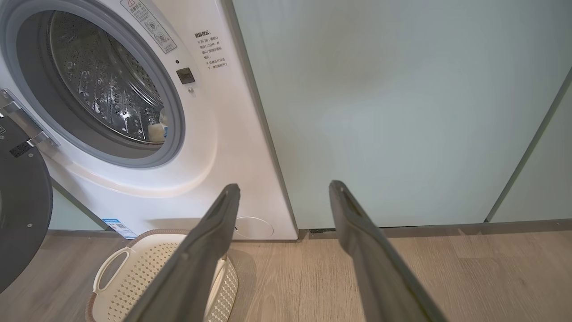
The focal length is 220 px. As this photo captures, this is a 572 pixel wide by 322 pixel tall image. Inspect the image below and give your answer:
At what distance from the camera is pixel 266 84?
0.314 meters

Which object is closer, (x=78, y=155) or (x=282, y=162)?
(x=282, y=162)

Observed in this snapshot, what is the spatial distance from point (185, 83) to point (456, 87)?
1.303 ft

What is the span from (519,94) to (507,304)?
1.398 ft

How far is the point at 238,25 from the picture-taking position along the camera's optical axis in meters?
0.271

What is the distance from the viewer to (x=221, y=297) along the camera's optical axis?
0.454 m

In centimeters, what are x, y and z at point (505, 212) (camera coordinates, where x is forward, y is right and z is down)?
(44.2, 46.4, 10.7)

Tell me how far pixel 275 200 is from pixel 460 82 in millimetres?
379

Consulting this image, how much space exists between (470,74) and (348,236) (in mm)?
328

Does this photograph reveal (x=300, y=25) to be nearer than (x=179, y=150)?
Yes

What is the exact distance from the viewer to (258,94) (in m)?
0.327

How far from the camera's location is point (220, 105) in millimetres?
344

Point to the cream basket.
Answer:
(133,277)

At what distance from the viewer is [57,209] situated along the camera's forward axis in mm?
655

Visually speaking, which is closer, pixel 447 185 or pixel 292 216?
pixel 447 185

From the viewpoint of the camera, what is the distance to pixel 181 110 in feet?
1.258

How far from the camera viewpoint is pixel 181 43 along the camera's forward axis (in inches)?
12.00

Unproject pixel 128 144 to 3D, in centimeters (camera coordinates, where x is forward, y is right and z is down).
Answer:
(52.2, -38.0, -4.1)

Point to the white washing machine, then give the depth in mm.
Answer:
(210, 147), 420 mm
